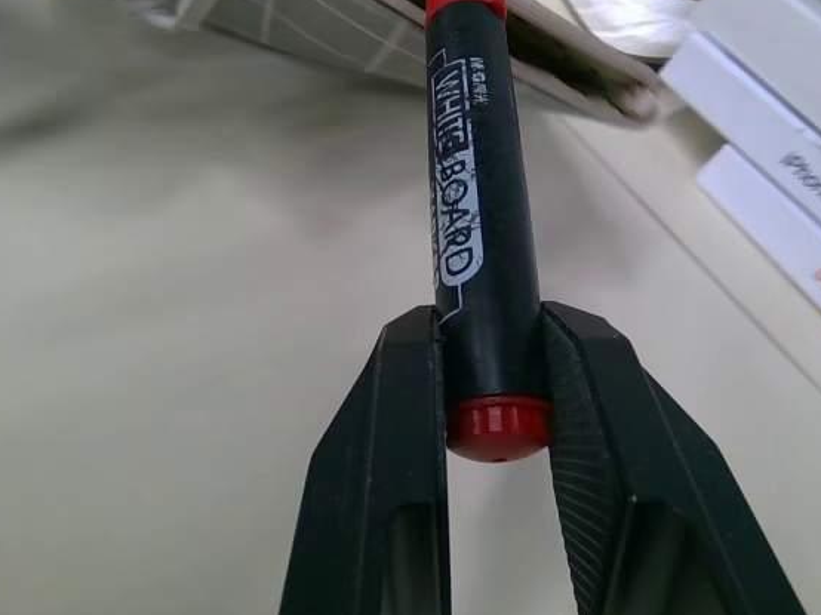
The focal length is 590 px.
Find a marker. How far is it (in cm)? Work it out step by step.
Pixel: (483, 246)
Edges: (432, 202), (526, 194)
Apparent span = sqrt((526 - 432)^2 + (202 - 194)^2) = 94 px
Physical span: about 1.6 cm
Distance from the camera = focal length * physical span / apparent span = 590 * 1.6 / 94 = 10.0 cm
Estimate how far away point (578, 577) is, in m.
0.071
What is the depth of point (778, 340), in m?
0.257
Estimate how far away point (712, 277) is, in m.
0.265
